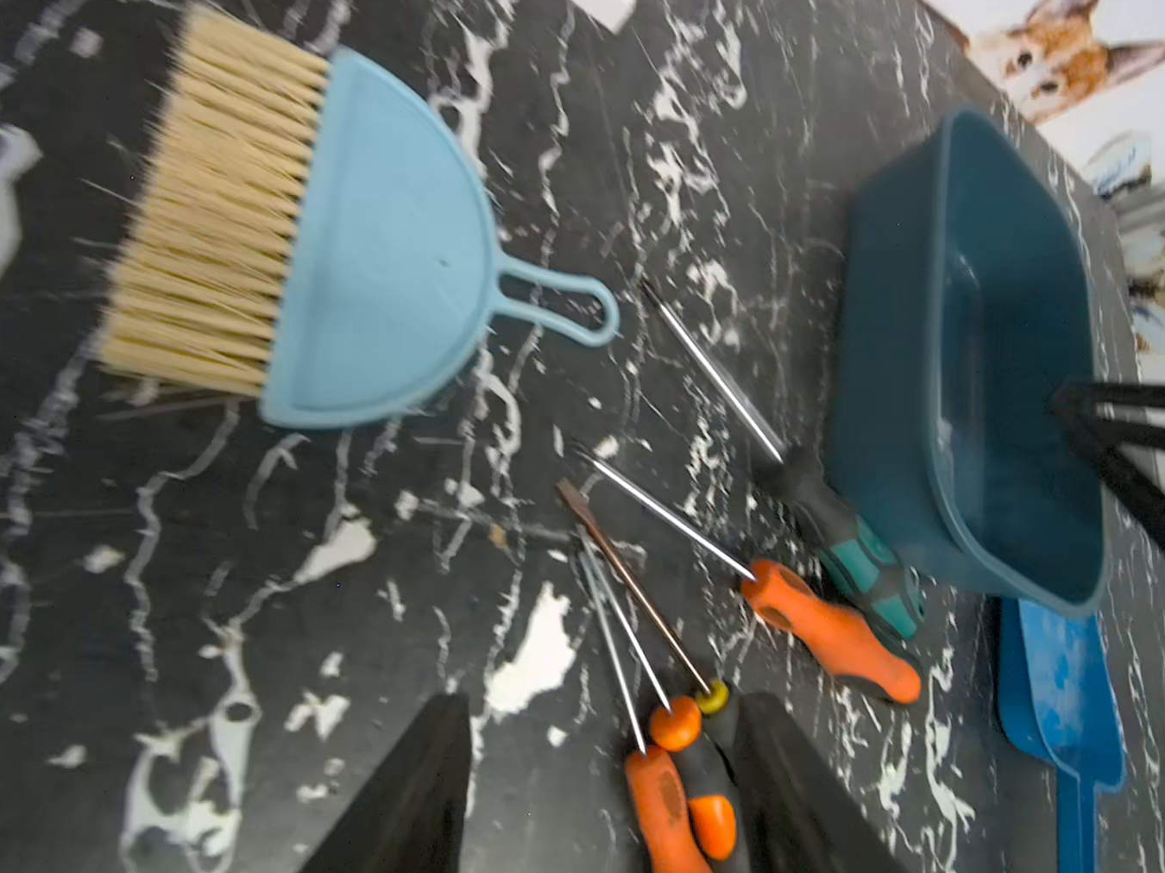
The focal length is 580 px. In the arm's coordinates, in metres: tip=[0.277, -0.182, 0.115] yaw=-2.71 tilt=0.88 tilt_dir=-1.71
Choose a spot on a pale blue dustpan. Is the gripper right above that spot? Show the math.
Pale blue dustpan: at (394, 295)
Where the gripper would land: (421, 641)
Gap right in the picture ≈ -0.018 m
Gap up in the picture ≈ 0.104 m
Picture right, in the arm's axes = (cos(yaw), sin(yaw)) = (cos(-2.71), sin(-2.71)) = (-0.908, -0.418)
Picture up, in the arm's axes = (-sin(yaw), cos(yaw)) = (0.418, -0.908)
Move = gap right × picture right + gap up × picture up = -0.018 × (-0.908, -0.418) + 0.104 × (0.418, -0.908) = (0.060, -0.087) m
Goal = tip + move = (0.277, -0.182) + (0.060, -0.087) = (0.337, -0.269) m
Distance to move = √(0.060² + (-0.087)²) = 0.106 m
Lined up (within 0.02 m)? 0.106 ≥ 0.02, so no
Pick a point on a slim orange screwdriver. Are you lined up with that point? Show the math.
Slim orange screwdriver: at (676, 723)
Where the gripper would land: (421, 641)
Gap right in the picture ≈ 0.089 m
Gap up in the picture ≈ -0.031 m
Picture right, in the arm's axes = (cos(yaw), sin(yaw)) = (cos(-2.71), sin(-2.71)) = (-0.908, -0.418)
Picture up, in the arm's axes = (-sin(yaw), cos(yaw)) = (0.418, -0.908)
Move = gap right × picture right + gap up × picture up = 0.089 × (-0.908, -0.418) + (-0.031) × (0.418, -0.908) = (-0.094, -0.009) m
Goal = tip + move = (0.277, -0.182) + (-0.094, -0.009) = (0.183, -0.191) m
Distance to move = √((-0.094)² + (-0.009)²) = 0.094 m
Lined up (within 0.02 m)? 0.094 ≥ 0.02, so no
